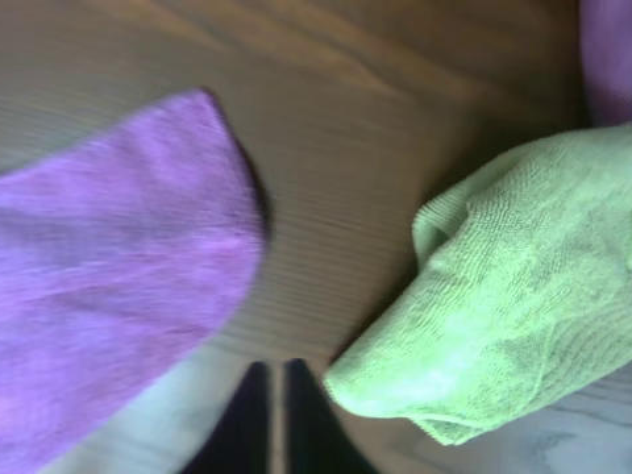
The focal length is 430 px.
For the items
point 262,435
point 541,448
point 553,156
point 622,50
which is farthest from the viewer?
point 541,448

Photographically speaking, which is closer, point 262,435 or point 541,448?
point 262,435

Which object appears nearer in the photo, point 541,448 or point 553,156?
point 553,156

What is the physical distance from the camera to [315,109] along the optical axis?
22.6 cm

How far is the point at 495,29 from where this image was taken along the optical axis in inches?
8.99

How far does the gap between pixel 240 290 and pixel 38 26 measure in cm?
17.1

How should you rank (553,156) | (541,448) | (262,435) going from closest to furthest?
(262,435) → (553,156) → (541,448)

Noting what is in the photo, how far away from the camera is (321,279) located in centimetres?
25.5

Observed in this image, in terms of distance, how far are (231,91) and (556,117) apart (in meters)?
0.178

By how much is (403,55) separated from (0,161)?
21.8 cm

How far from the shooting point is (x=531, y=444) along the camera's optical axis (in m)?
0.314

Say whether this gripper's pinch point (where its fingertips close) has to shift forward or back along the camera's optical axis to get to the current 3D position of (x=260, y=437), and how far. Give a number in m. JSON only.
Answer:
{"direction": "back", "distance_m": 0.033}

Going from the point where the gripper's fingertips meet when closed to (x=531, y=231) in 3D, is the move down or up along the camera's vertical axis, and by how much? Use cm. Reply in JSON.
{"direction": "up", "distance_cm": 3.7}

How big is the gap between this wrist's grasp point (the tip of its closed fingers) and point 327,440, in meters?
0.036

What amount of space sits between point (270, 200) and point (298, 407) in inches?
6.87

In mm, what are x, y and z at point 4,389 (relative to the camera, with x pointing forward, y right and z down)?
(245, -193, 95)

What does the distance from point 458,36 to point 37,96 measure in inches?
8.58

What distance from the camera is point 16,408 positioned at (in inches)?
9.86

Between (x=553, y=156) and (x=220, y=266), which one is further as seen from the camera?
(x=220, y=266)

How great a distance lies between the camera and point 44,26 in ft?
0.636

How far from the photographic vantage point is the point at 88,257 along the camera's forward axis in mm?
230

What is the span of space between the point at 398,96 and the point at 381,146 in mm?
27

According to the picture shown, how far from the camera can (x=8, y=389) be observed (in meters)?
0.246

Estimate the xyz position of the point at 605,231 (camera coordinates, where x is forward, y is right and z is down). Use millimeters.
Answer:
(216, 136, -3)

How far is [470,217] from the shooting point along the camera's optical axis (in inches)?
7.84

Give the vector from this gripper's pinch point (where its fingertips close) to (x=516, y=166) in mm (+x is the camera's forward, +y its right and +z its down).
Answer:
(99, 96, -65)

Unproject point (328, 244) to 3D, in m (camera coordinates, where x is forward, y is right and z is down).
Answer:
(0.249, 0.007, 0.004)
